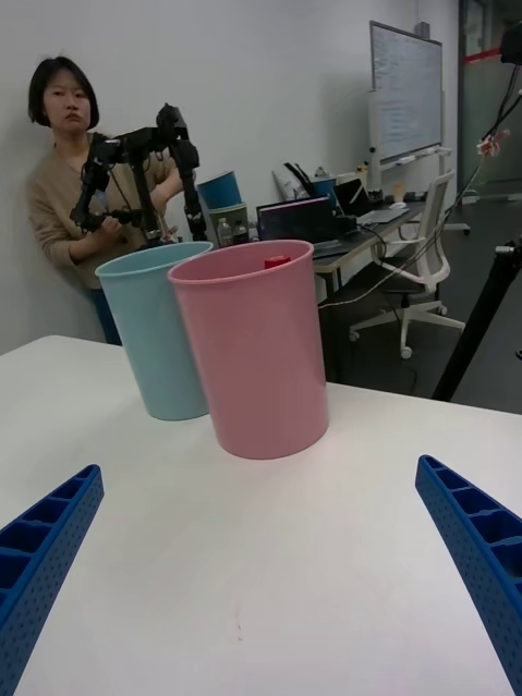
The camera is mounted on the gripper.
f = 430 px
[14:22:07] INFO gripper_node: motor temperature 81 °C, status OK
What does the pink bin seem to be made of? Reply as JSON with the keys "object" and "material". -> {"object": "pink bin", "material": "plastic"}
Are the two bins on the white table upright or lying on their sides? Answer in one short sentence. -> Both bins are standing upright.
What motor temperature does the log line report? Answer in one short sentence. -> The log line reports a motor temperature of 81 °C.
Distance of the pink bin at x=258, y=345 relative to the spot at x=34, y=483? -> about 33.3cm
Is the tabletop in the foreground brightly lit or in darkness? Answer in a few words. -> Brightly lit
